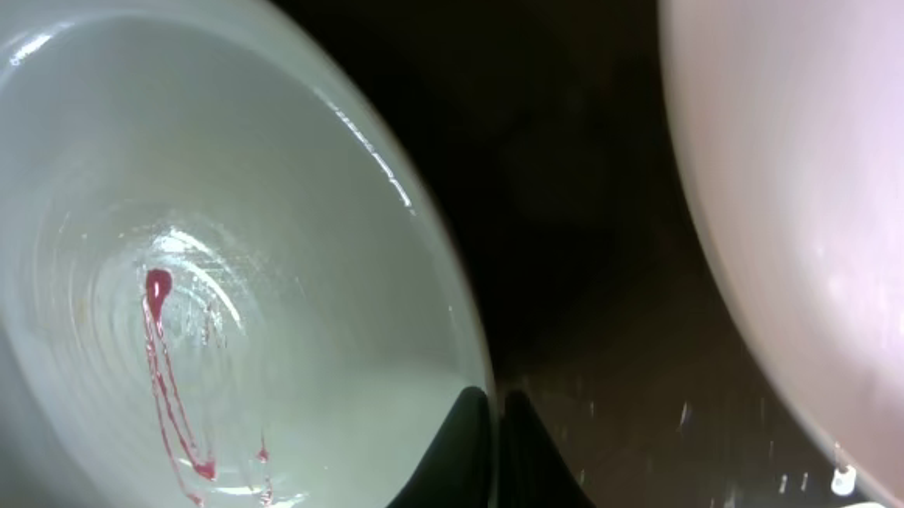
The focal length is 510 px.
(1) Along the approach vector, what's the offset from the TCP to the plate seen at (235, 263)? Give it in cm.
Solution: 3.1
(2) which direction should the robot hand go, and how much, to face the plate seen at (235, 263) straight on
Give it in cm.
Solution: 6.0 left, 1.5 up
